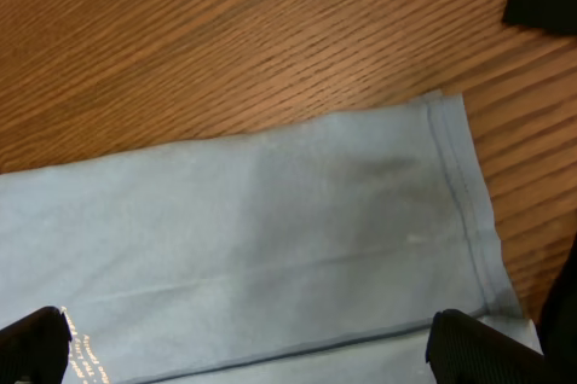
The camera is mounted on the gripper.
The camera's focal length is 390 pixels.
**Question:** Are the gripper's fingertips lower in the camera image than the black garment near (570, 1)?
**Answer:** yes

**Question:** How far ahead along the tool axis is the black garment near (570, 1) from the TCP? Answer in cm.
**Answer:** 11.5 cm

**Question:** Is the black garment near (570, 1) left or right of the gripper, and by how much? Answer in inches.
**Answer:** 5.5 in to the right

